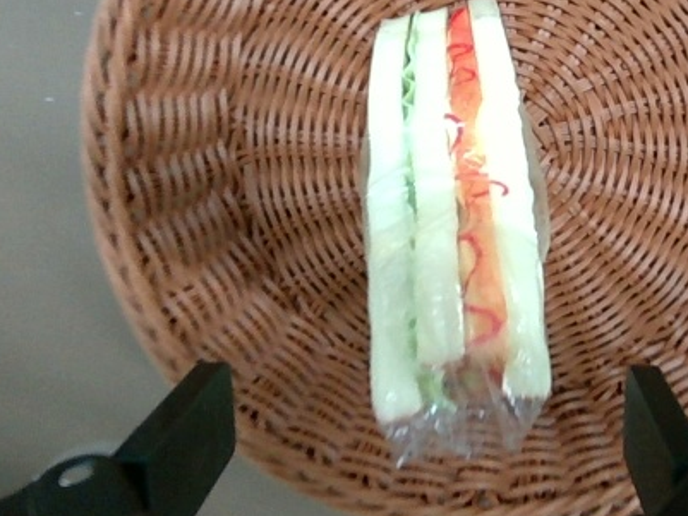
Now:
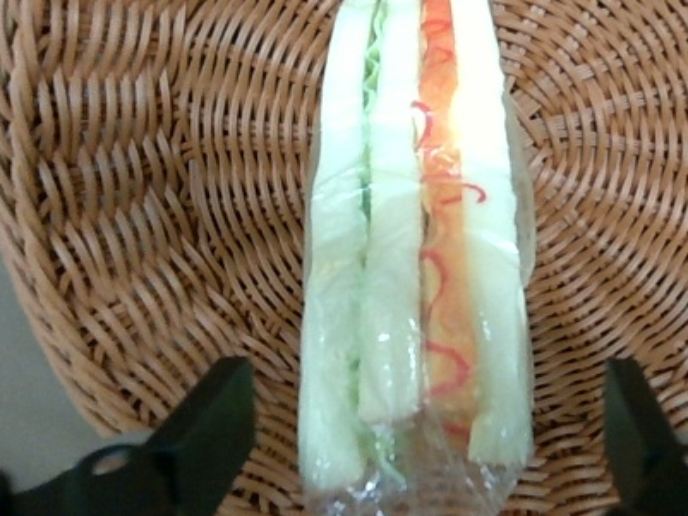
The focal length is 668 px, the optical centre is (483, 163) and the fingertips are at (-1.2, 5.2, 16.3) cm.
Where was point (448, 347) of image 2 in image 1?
[484, 308]
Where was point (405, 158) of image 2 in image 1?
[441, 161]
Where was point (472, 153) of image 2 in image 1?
[496, 156]
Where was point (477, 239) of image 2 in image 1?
[504, 224]
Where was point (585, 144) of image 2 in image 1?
[586, 146]
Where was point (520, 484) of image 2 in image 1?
[534, 439]
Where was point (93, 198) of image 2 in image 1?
[169, 198]
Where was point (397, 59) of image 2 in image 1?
[429, 78]
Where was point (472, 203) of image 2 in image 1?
[498, 196]
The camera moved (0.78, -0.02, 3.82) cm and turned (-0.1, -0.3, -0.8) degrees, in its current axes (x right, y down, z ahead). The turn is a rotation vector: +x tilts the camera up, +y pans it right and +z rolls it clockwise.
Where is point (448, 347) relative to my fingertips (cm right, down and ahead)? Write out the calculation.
In image 1: (484, 308)
Lens distortion: small
Without the rotation = (484, 308) rotated by (0.1, 0.3, 0.8) degrees = (485, 307)
Disparity in y = 307 - 347 = -40 px
Pixels from centre = 307 - 163 = 144 px
Depth = (focal length * move down - pixels from centre * move ahead) / disparity = (668 * (-0.02) - 144 * 3.82) / (-40) = (-13.36 - 550.08) / (-40) = -563.44 / (-40) = 14.1 cm
Right of the camera = (x - centre x) * depth / focal length = (448 - 483) * 14.1 / 668 = -0.7 cm
Down from the camera = (y - centre y) * depth / focal length = (347 - 163) * 14.1 / 668 = 3.9 cm
Offset = (right, down, depth) - fingertips = (-0.7, 3.9, 14.1) - (-1.2, 5.2, 16.3) = (0.5, -1.3, -2.2) cm
Would closing now pinch that exact spot? maybe
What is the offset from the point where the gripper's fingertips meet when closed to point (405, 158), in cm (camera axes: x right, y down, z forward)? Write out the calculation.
In image 1: (441, 161)
Lens distortion: small
Without the rotation = (441, 161) rotated by (0.1, 0.3, 0.8) degrees = (445, 159)
Disparity in x = 445 - 405 = 40 px
Pixels from centre = 445 - 483 = -38 px
Depth = (focal length * move right - pixels from centre * move ahead) / disparity = (668 * 0.78 - (-38) * 3.82) / 40 = (521.04 - (-145.16)) / 40 = 666.2 / 40 = 16.7 cm
Right of the camera = (x - centre x) * depth / focal length = (405 - 483) * 16.7 / 668 = -1.9 cm
Down from the camera = (y - centre y) * depth / focal length = (158 - 163) * 16.7 / 668 = -0.1 cm
Offset = (right, down, depth) - fingertips = (-1.9, -0.1, 16.7) - (-1.2, 5.2, 16.3) = (-0.7, -5.3, 0.4) cm
Would closing now pinch that exact spot? no
